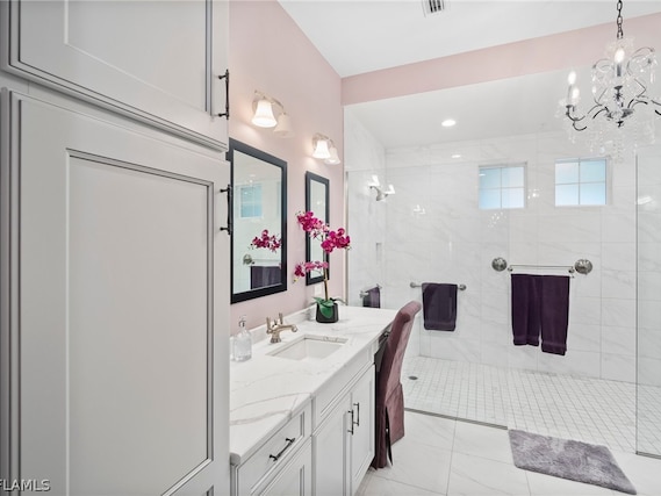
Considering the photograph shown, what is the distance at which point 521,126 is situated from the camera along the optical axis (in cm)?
317

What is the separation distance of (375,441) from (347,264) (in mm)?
1351

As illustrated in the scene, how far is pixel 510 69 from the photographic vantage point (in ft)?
7.76

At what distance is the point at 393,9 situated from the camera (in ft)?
6.76

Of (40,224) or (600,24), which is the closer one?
(40,224)

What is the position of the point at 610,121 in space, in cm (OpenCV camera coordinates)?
(172, -78, 207)

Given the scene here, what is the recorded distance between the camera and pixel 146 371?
2.06 ft

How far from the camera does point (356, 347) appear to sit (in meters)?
1.61

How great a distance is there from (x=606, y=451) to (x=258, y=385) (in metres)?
2.31

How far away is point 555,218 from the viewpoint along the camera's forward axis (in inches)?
130

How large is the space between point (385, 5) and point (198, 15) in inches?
67.0

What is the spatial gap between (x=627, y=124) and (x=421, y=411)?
2.40 meters

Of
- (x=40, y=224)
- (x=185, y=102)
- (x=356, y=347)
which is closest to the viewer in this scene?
(x=40, y=224)

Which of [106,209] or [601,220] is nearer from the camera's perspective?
[106,209]

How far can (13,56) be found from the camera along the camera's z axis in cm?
44

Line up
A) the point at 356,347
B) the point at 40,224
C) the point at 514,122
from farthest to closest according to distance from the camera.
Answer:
the point at 514,122, the point at 356,347, the point at 40,224

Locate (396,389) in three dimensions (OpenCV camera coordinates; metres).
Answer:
(0.43, 0.91, 2.19)

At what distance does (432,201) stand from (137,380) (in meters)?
3.11

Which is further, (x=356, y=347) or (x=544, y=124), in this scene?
(x=544, y=124)

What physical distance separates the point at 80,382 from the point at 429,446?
7.33 feet

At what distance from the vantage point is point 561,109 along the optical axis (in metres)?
2.43

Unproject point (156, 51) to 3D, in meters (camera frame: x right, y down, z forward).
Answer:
(-0.32, -0.37, 0.65)

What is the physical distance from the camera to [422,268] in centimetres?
336
